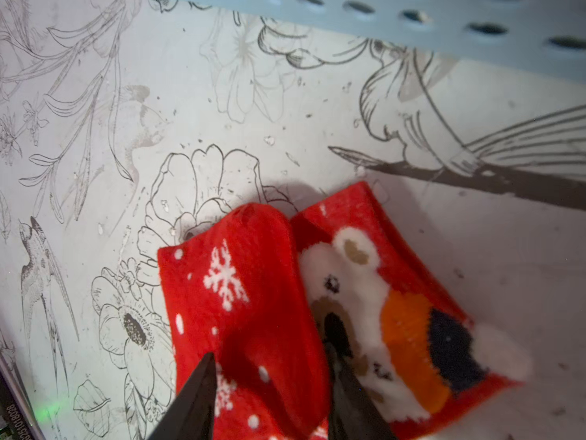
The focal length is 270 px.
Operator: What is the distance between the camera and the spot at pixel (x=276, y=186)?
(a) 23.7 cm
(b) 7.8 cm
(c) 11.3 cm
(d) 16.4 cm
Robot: (c)
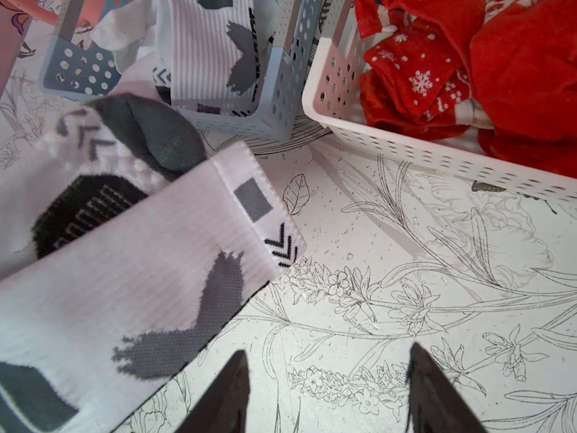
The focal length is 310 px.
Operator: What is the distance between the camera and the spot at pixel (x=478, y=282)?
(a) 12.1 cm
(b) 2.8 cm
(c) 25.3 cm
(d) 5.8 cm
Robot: (c)
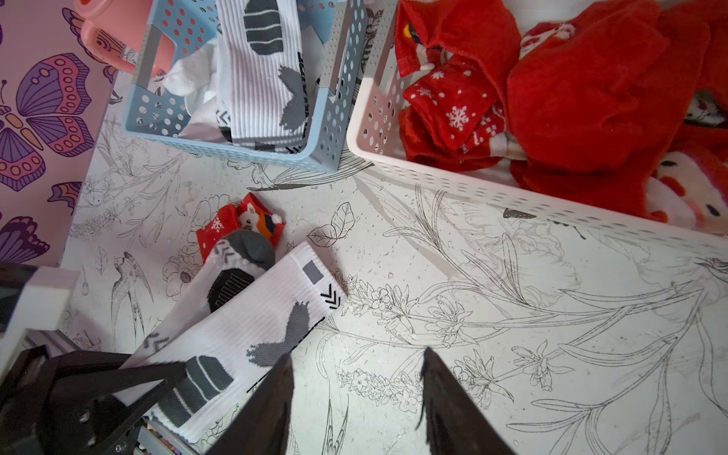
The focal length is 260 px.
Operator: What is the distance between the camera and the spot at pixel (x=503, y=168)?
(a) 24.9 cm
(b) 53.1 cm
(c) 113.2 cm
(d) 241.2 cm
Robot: (a)
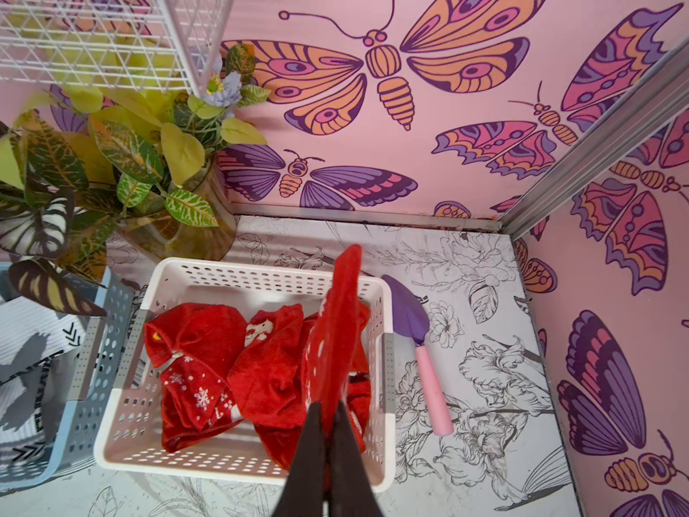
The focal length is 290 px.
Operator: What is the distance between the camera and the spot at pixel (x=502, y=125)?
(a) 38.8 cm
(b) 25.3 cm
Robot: (a)
